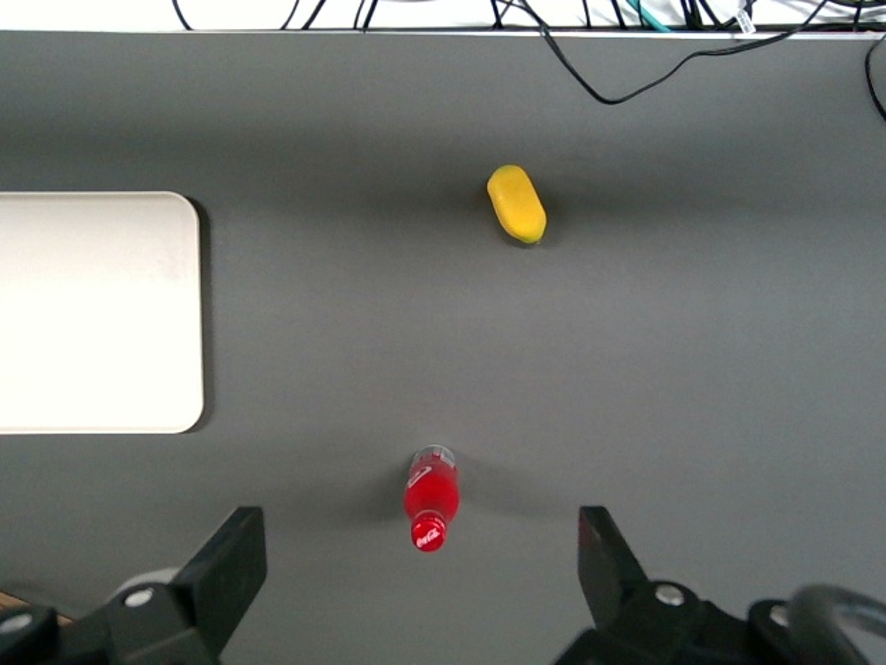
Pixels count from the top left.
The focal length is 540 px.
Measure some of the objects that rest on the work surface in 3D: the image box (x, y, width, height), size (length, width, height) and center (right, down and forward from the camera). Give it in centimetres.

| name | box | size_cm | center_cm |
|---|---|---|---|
| red soda bottle | [404, 445, 56, 108] | [4.7, 4.5, 18.2] | [-0.9, 14.6, 51.2] |

